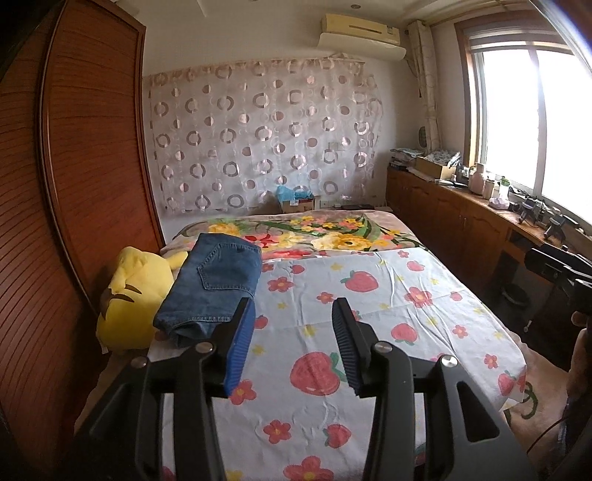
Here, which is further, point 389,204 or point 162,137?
point 389,204

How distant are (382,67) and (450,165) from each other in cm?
121.3

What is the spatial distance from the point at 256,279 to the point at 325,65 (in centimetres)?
210.1

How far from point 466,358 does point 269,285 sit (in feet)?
1.373

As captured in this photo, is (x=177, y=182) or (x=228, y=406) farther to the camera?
(x=177, y=182)

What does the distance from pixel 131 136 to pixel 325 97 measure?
164.7cm

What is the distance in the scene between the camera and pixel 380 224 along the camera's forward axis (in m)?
1.421

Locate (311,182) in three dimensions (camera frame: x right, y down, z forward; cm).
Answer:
(17.6, -60.5, 214.3)

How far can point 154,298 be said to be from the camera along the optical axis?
1.961 ft

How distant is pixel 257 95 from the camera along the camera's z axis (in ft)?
5.509

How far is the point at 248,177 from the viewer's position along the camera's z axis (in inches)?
79.76

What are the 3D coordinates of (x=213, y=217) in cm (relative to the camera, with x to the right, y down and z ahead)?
(-79.3, -28.2, 214.4)

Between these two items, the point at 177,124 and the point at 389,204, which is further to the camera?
the point at 389,204

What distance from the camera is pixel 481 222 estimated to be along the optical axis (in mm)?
1085

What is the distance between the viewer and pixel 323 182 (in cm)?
214.7

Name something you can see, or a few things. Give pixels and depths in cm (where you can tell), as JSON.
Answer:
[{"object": "yellow plush toy", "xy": [129, 300], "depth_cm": 50.1}, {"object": "wooden wardrobe", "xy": [73, 184]}, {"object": "blue denim pants", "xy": [212, 285], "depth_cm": 40.7}, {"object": "white sheet", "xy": [381, 318], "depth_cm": 38.0}, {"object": "floral blanket", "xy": [333, 237], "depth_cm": 127.3}]

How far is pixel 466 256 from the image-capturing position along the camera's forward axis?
1.252 metres

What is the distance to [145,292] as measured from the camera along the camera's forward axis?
581 mm
